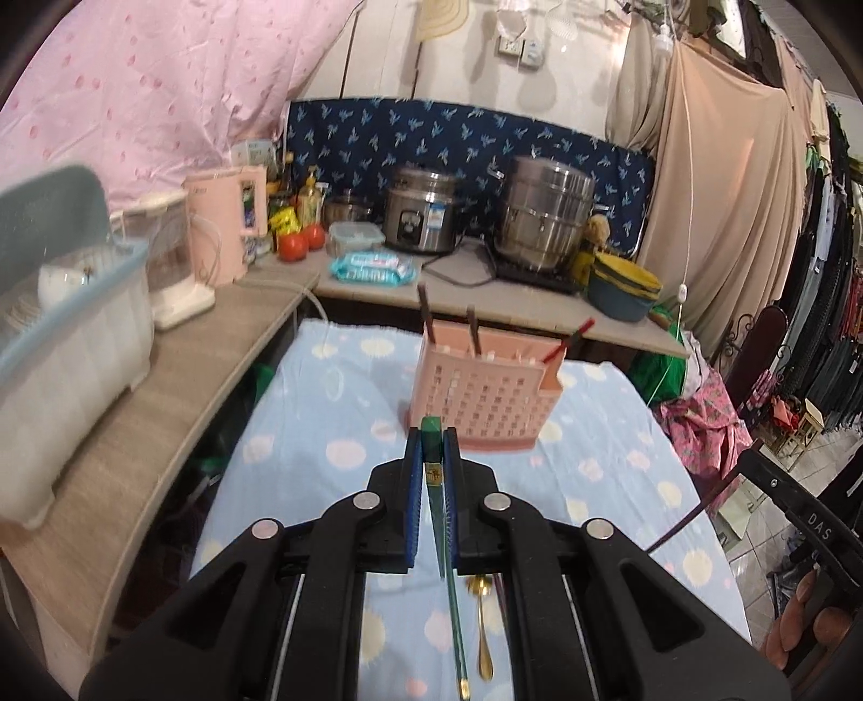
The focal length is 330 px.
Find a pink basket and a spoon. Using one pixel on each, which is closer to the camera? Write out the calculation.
Pink basket: pixel (499, 398), depth ≈ 38.0 cm
Spoon: pixel (480, 585), depth ≈ 25.9 cm
Depths: 25.9 < 38.0
Answer: spoon
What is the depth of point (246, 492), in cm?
30.0
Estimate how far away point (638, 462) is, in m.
0.437
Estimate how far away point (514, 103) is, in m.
1.004
